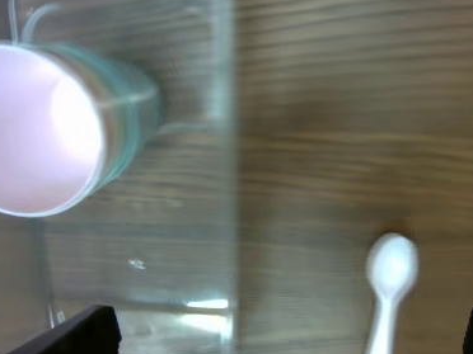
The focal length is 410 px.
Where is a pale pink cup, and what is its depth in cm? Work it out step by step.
Location: (41, 112)
Opposite edges: (35, 215), (45, 46)
Apparent span = √((45 - 35)² + (215 - 46)²) = 169 px
Physical span ≈ 7.4 cm
Distance from the camera = focal length × physical span / apparent span = 410 × 7.4 / 169 = 18.0 cm
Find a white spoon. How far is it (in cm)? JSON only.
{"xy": [392, 258], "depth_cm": 31.1}
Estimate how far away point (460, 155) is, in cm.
29.3
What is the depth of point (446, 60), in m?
0.28
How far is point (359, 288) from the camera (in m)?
0.32
